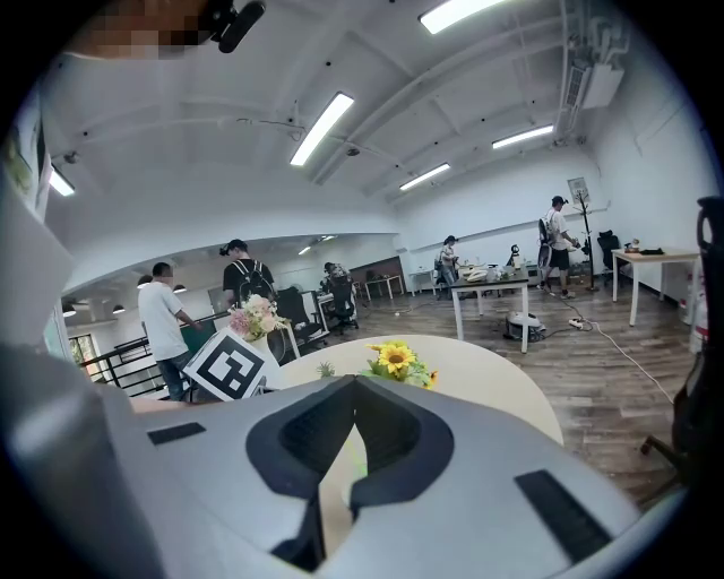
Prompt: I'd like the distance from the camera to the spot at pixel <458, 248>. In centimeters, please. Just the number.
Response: 407

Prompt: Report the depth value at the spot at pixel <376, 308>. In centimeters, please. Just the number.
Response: 473

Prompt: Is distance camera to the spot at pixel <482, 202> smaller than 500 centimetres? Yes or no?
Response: yes

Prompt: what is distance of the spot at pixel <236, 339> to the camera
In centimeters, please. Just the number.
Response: 17

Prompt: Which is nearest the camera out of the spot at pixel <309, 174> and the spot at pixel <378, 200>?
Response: spot at pixel <309, 174>

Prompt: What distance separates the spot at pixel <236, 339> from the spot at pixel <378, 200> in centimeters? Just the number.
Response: 524

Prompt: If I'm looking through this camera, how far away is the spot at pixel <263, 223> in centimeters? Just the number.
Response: 262

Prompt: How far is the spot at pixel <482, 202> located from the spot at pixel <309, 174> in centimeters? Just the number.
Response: 405

